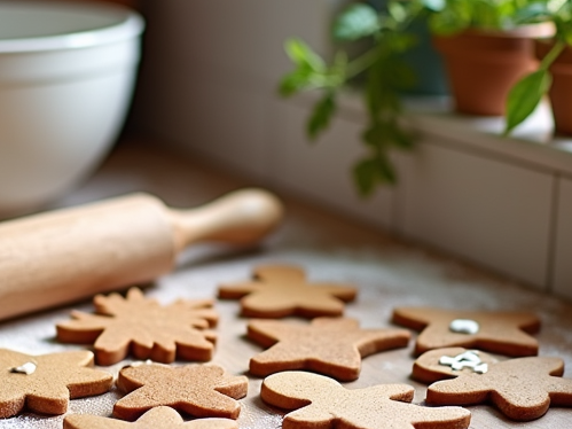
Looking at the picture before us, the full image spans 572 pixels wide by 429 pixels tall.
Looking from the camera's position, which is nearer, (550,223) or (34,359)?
(34,359)

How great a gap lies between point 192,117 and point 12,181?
0.40 meters

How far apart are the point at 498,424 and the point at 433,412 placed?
46 mm

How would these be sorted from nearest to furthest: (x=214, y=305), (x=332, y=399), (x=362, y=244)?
1. (x=332, y=399)
2. (x=214, y=305)
3. (x=362, y=244)

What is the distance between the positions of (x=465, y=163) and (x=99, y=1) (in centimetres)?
51

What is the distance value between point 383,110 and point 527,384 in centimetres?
41

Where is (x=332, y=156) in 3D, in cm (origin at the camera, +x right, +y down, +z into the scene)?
(5, -6, 125)

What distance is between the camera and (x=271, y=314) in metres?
0.94

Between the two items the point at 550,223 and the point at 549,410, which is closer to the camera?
the point at 549,410

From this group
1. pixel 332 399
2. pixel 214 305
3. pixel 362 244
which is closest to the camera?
pixel 332 399

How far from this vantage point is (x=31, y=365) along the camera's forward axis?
800 millimetres

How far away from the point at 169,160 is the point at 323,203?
248mm

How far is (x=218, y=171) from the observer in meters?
1.40

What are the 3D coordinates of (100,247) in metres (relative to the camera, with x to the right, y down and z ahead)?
(-0.15, 0.03, 0.94)

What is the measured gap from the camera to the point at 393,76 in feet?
3.71

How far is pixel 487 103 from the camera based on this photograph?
1.11 m

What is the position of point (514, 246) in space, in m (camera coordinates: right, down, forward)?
(0.20, 0.03, 1.06)

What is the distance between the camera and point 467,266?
1.10 metres

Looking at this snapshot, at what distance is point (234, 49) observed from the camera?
137cm

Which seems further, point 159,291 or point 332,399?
point 159,291

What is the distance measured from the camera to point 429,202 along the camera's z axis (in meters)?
1.15

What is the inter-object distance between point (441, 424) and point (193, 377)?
0.17 meters

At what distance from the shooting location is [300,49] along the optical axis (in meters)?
1.15
